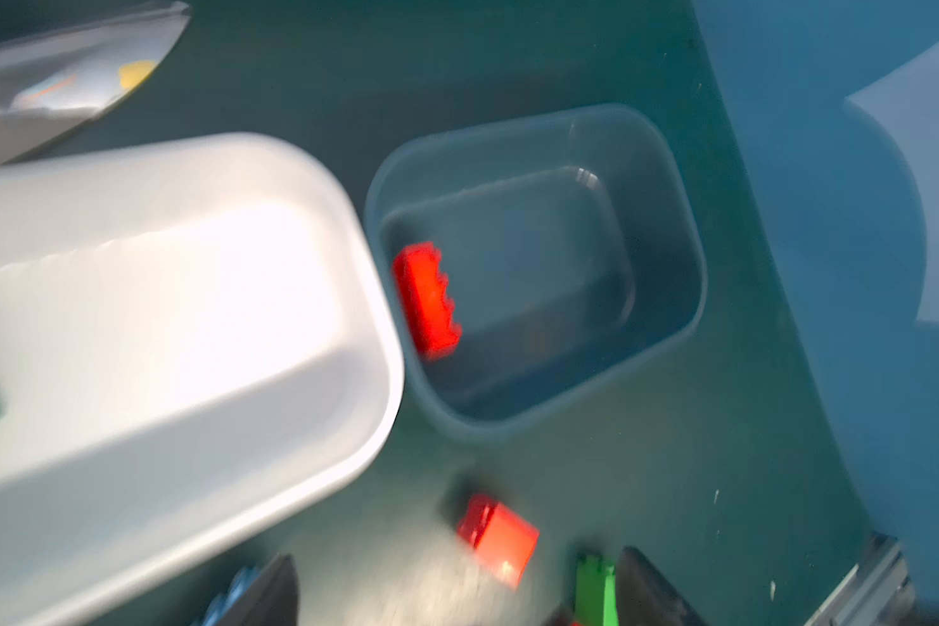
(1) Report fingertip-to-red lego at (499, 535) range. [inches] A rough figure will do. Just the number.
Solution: 8
